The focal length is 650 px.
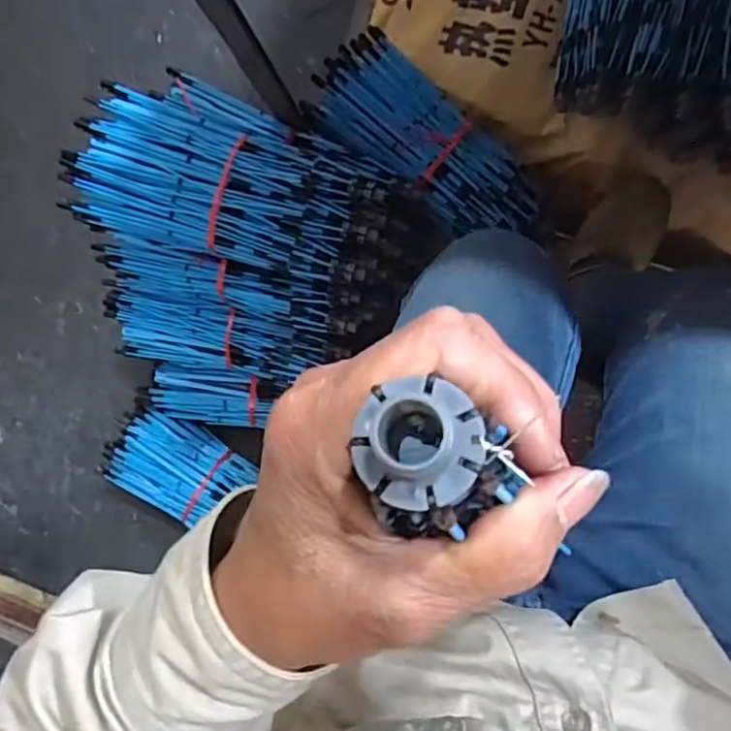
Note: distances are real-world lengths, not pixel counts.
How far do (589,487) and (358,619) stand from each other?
0.212 ft

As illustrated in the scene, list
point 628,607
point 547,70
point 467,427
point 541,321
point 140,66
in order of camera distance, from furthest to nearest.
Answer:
point 140,66 → point 547,70 → point 541,321 → point 628,607 → point 467,427

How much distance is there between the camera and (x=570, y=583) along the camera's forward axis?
442 mm

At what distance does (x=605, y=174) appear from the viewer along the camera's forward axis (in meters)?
0.789

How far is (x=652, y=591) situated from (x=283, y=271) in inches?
17.65

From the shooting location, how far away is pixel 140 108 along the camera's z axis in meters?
0.672

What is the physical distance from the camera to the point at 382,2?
81.5 cm

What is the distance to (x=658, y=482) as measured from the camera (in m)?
0.425

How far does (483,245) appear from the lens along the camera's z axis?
0.447 m

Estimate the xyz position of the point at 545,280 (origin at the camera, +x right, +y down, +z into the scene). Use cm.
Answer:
(11.9, -5.6, 43.3)

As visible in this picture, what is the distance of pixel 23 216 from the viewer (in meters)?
1.034

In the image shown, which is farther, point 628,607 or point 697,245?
point 697,245

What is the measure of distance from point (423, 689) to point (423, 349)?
0.776ft

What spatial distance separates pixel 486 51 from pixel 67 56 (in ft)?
2.225

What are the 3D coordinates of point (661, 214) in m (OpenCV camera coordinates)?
(0.343, -0.174, 0.758)

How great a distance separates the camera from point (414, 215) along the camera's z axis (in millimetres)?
750

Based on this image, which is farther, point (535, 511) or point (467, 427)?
point (535, 511)

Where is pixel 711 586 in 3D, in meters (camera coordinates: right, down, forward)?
(0.208, 0.133, 0.394)

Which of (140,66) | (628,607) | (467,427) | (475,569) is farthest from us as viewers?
(140,66)

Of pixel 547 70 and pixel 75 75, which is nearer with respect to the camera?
pixel 547 70

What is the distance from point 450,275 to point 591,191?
1.455ft

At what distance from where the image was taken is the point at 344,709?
12.61 inches

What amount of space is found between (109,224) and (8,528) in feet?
1.978
